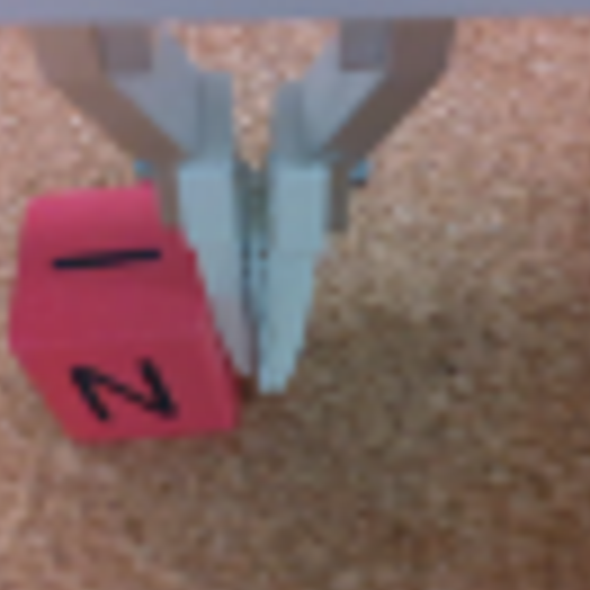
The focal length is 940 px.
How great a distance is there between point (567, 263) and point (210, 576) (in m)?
0.095

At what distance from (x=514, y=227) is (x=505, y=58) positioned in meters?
0.053

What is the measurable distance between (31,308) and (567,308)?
0.426ft

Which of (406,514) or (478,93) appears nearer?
(406,514)

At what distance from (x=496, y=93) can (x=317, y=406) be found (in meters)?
0.092

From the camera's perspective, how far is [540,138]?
0.215m

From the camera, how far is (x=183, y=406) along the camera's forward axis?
0.265 m

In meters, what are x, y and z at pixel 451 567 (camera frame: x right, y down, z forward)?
(0.027, 0.047, 0.162)

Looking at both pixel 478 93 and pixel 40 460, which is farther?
pixel 478 93

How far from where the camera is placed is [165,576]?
16.6cm

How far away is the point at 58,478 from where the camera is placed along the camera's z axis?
0.180 meters

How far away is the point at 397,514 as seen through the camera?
0.552 ft

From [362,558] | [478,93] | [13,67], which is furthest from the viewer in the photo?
[13,67]

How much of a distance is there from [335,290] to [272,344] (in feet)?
0.155

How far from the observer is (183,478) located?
0.580ft

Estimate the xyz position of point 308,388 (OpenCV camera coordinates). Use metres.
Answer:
(0.003, 0.019, 0.185)

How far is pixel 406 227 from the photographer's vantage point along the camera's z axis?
8.09 inches

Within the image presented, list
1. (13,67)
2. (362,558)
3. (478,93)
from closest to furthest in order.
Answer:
(362,558)
(478,93)
(13,67)

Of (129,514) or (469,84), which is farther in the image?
(469,84)

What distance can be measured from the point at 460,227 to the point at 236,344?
6.8 centimetres

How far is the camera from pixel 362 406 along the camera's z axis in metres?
0.181

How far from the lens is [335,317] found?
0.194 m

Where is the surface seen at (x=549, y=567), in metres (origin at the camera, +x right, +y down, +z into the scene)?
(0.043, 0.047, 0.160)
